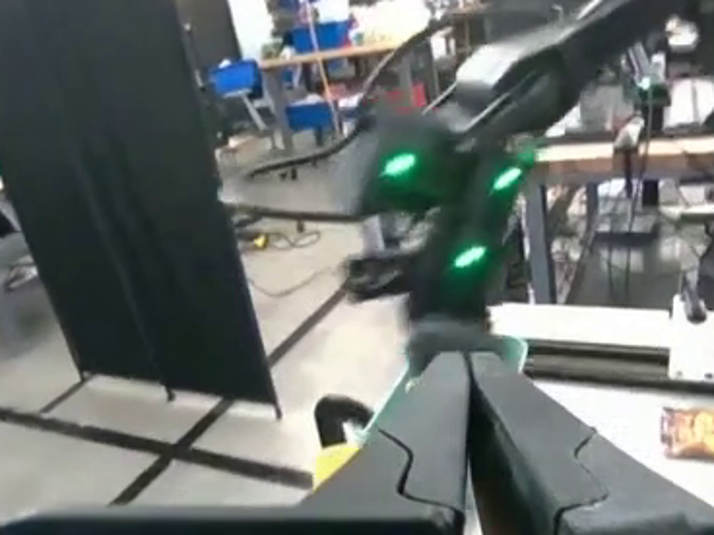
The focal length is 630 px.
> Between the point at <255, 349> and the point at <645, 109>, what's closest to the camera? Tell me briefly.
The point at <645, 109> is closest.
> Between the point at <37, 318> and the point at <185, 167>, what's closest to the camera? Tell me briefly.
The point at <185, 167> is closest.
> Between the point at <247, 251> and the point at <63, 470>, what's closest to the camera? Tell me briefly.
The point at <63, 470> is closest.
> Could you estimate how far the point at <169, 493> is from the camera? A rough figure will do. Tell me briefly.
That's 2.0 m.
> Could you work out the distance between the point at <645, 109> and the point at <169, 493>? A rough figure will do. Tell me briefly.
approx 1.8 m
